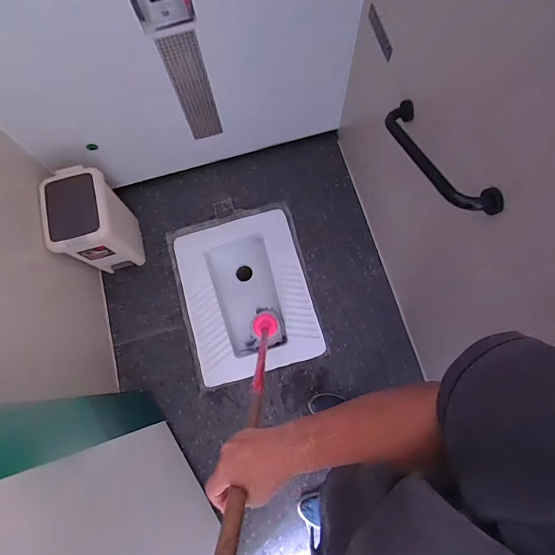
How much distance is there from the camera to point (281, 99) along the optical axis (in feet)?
4.75

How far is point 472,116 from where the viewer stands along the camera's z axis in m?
0.68

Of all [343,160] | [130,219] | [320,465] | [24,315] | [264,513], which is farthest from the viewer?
[343,160]

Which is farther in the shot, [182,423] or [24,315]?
[182,423]

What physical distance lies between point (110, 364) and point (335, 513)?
3.289ft

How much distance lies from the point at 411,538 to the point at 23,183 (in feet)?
3.89

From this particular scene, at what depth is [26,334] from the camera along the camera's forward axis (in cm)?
103.1

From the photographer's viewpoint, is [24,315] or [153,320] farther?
[153,320]

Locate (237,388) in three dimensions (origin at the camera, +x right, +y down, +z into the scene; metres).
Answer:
(-0.140, 0.389, 1.317)

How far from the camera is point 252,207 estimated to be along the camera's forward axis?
4.755 ft

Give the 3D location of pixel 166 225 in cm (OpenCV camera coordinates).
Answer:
(-41.9, -19.7, 142.4)

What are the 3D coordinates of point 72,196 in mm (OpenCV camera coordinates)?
(-601, -239, 1106)

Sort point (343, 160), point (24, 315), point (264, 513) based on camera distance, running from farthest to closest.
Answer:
point (343, 160) → point (264, 513) → point (24, 315)

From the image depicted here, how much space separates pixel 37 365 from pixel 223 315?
1.894 ft

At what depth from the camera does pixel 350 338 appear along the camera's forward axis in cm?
129.2

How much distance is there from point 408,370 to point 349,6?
1208 millimetres

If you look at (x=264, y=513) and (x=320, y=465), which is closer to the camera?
(x=320, y=465)

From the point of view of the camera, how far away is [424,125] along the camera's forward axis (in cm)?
83.6

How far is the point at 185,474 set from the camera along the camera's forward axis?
1170 mm

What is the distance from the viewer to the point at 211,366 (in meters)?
1.32

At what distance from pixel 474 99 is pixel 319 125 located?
0.81 meters

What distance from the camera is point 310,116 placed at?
55.77 inches

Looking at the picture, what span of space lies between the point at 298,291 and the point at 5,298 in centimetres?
87.3
